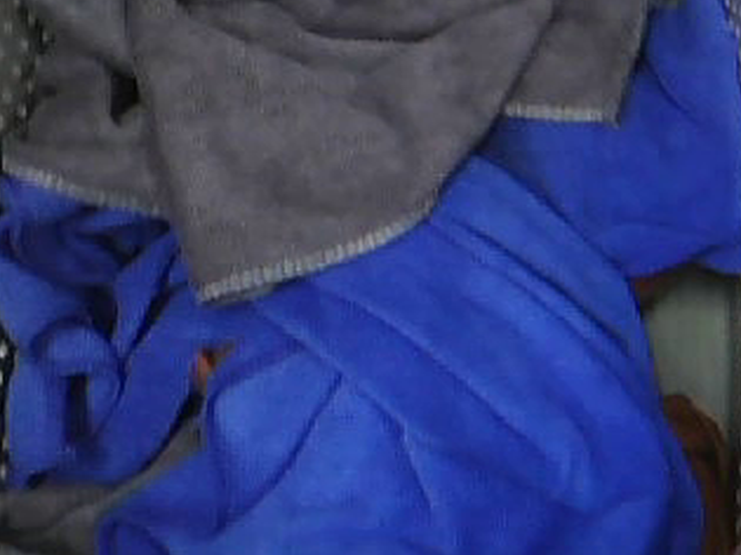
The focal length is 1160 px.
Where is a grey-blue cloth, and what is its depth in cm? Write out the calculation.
Pixel: (288, 45)
Edge pixels: (38, 90), (629, 72)
Apparent size = √((629 - 38)² + (90 - 72)²) = 591 px
True size ≈ 20.3 cm
Distance = focal length × true size / apparent size = 1160 × 20.3 / 591 = 39.8 cm
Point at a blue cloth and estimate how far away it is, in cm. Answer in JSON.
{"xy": [434, 502], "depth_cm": 34.0}
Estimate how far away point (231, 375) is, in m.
0.354
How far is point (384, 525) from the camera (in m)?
0.340
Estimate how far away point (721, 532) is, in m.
0.370
